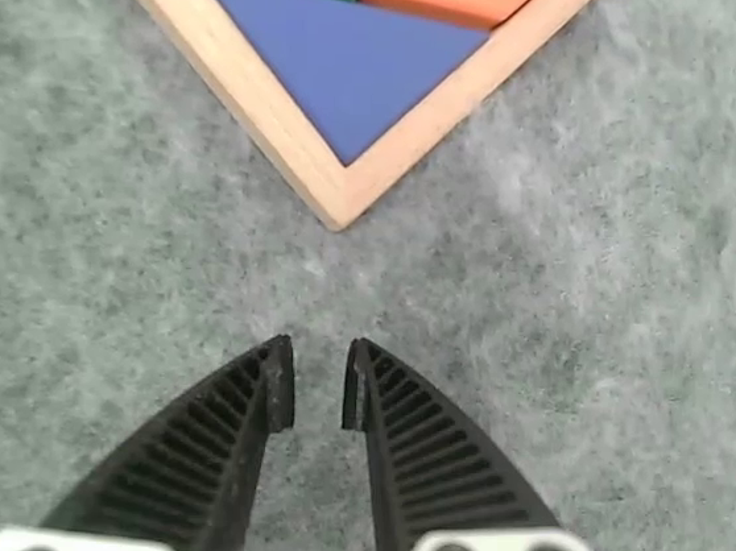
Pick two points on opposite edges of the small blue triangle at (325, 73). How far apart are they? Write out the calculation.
Real size: about 2.8 cm
Edges: (314, 125), (343, 0)
Size in the image = sqrt((343 - 314)^2 + (125 - 0)^2) = 128 px
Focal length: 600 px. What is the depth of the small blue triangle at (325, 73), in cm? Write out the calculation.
Depth = focal length * real size / size in the image = 600 * 2.8 / 128 = 13.1 cm
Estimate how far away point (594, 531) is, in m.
0.17
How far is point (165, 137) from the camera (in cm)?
12.4
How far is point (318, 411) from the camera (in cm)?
13.9
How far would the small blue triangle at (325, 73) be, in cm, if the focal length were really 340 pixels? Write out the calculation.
Depth = focal length * real size / size in the image = 340 * 2.8 / 128 = 7.4 cm
